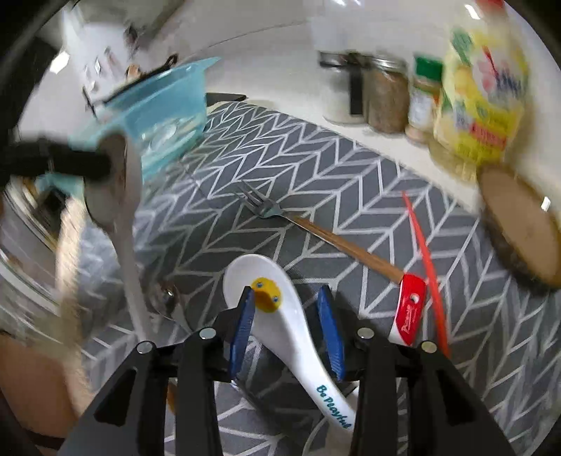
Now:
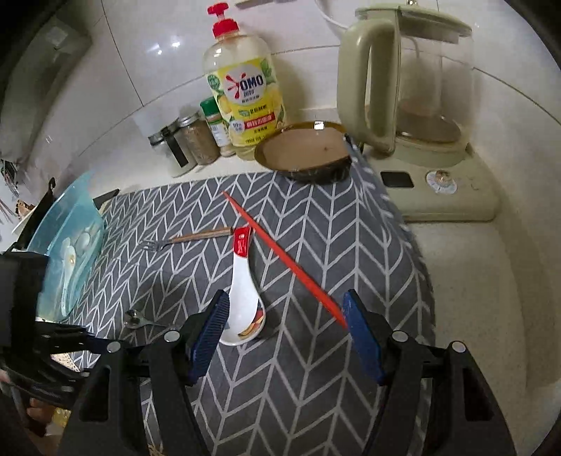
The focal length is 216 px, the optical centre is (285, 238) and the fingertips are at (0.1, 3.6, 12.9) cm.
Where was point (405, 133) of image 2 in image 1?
out of view
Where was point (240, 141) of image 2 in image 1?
[451, 141]
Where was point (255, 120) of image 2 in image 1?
[487, 134]
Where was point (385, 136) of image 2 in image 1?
out of view
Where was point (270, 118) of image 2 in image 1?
[501, 144]
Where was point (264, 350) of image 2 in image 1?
out of view
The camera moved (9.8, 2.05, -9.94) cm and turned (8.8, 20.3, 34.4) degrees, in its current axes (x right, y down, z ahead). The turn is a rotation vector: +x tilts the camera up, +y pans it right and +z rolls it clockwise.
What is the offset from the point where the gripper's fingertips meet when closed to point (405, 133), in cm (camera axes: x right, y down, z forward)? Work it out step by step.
In image 1: out of view, so can't triangulate
Depth by eye ~ 18.5 cm
Right of the camera ~ 12.9 cm
Down from the camera ~ -11.3 cm
From the fingertips = (right, down, depth) - fingertips = (12.9, -11.3, 18.5) - (0.1, 3.6, 12.9) = (12.8, -14.9, 5.6) cm
Between the fingers? no
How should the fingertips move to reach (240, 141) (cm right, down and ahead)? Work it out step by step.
In image 1: (451, 141)
Lens distortion: too large to triangulate
Depth by eye ~ 30.5 cm
Right of the camera ~ -7.1 cm
Down from the camera ~ -15.1 cm
From the fingertips = (right, down, depth) - fingertips = (-7.1, -15.1, 30.5) - (0.1, 3.6, 12.9) = (-7.2, -18.7, 17.6) cm
Between the fingers? no
